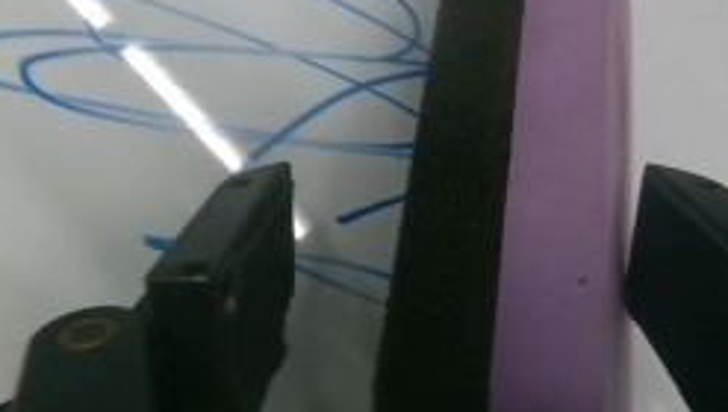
Can you tell me which is farther away, the spot at pixel 428,401 or the spot at pixel 92,301? -> spot at pixel 92,301
Measure the eraser @ 529,166 to the spot at pixel 104,160, straight line. Give it in m. No need to be exact. Leave out the unit. -> 0.08
Compute the depth of the eraser @ 529,166 in camera coordinates. Give it in m. No need to be exact. Leave out the unit. -> 0.08
Depth to the spot at pixel 60,180, please. Give it in m. No need to be exact. Leave out the unit. -> 0.11
Need depth of the spot at pixel 104,160 from the camera. Give it in m. No need to be exact. Leave out the unit. -> 0.12
Estimate depth: the spot at pixel 125,186. Give it in m. No need to be exact. Leave out the unit. -> 0.12
